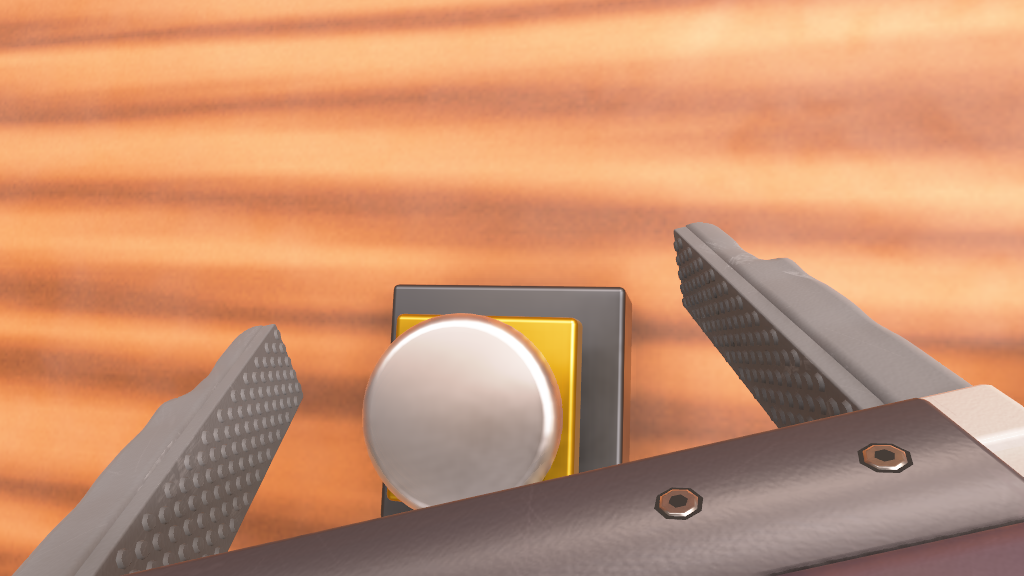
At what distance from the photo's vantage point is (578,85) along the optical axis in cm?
27.1

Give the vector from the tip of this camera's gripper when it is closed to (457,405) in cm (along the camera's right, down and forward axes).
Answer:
(-0.6, 2.3, -1.5)

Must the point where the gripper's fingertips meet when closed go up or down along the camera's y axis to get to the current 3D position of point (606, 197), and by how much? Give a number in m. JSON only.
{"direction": "up", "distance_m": 0.043}

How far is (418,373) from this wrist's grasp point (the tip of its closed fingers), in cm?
2.5

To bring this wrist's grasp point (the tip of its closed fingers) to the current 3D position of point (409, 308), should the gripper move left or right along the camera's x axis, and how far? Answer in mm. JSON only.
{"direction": "left", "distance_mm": 27}

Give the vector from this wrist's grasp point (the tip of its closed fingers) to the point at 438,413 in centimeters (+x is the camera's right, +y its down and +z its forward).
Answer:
(-1.1, 2.5, -1.4)

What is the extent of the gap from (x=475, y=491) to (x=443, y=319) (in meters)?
0.044

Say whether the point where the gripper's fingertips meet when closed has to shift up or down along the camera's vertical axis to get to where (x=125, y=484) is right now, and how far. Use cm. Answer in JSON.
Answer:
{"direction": "down", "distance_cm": 2.7}

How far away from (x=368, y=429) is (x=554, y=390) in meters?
0.051

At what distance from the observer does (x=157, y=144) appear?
12.37 inches

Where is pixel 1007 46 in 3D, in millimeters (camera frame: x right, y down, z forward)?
(176, -86, 237)

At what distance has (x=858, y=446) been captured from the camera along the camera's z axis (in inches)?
2.68

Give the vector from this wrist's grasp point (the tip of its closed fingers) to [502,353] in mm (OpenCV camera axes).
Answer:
(6, 9, -16)

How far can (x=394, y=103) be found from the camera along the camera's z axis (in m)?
0.289

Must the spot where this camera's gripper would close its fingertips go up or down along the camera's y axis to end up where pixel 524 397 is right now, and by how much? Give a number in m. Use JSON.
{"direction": "down", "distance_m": 0.020}

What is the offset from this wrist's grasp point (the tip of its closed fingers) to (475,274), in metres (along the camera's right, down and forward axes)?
(-0.007, -0.013, 0.086)

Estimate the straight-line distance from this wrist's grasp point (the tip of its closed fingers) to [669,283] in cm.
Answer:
9.7

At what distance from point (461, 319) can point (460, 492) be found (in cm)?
4.4

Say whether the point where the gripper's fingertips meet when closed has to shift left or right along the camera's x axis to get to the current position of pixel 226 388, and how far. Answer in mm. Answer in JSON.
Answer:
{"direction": "left", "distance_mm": 55}

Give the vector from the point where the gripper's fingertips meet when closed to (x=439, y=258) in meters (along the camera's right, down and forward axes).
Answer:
(-0.022, -0.020, 0.090)
